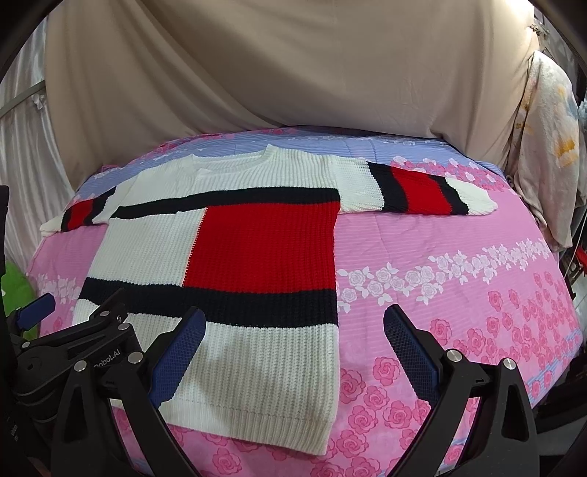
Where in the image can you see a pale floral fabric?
[550,146]

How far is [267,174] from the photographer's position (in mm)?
432

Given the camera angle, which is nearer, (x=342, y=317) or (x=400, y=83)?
(x=342, y=317)

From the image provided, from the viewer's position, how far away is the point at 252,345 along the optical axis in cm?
22.9

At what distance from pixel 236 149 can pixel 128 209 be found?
0.290 m

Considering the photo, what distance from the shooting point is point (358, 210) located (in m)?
0.370

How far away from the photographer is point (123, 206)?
385mm

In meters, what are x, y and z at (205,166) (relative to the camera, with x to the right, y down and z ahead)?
(-0.204, -0.185, 0.471)

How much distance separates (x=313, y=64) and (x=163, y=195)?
0.445 metres

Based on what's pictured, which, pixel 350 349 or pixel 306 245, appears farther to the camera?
pixel 306 245

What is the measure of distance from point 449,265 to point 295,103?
521mm

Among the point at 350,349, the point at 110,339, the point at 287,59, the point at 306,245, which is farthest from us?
the point at 287,59

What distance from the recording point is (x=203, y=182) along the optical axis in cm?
42.2

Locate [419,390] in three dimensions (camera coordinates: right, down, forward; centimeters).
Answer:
(5.1, 5.9, 6.9)

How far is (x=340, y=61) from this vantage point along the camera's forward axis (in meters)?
0.390

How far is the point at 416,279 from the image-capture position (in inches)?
11.26

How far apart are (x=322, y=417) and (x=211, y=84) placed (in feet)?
2.371

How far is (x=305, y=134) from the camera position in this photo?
595 mm
